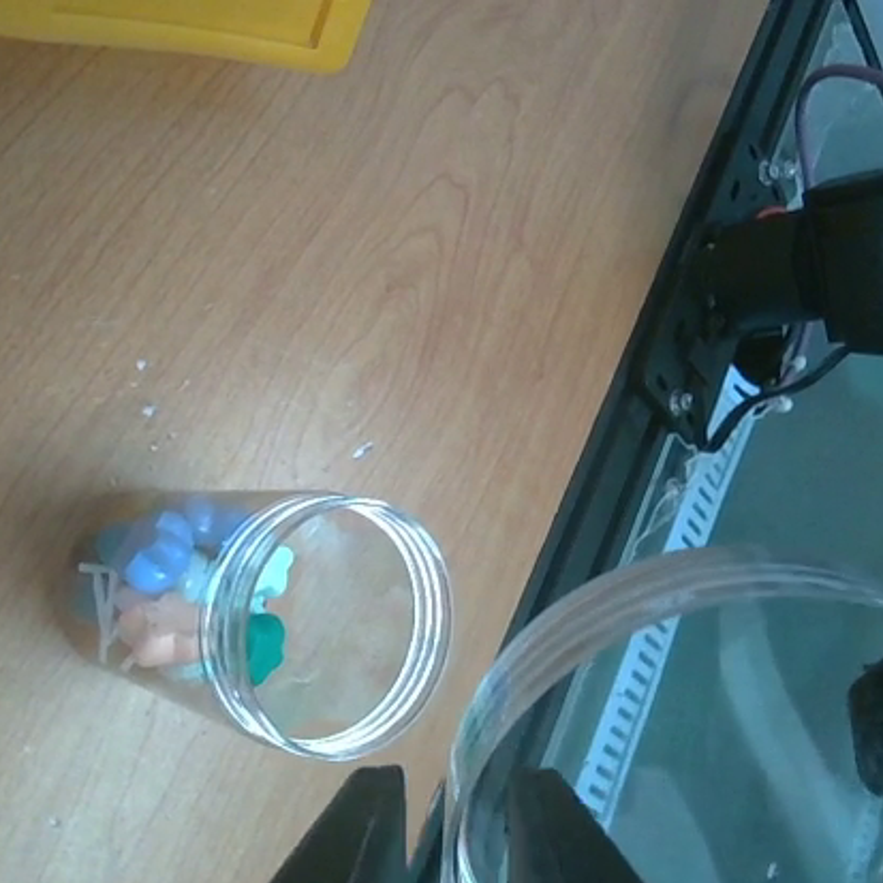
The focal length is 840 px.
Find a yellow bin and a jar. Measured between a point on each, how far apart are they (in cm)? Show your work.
Yellow bin: at (291, 33), depth: about 27.5 cm
Jar: at (323, 651), depth: about 33.1 cm
Gap in the image plane: about 21.4 cm
Depth gap = 33.1 - 27.5 = 5.6 cm
Distance = sqrt(gap in the image plane^2 + depth gap^2) = sqrt(21.4^2 + 5.6^2) = 22.1 cm
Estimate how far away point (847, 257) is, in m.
0.404
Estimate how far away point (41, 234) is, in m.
0.259
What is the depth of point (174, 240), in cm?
28.7
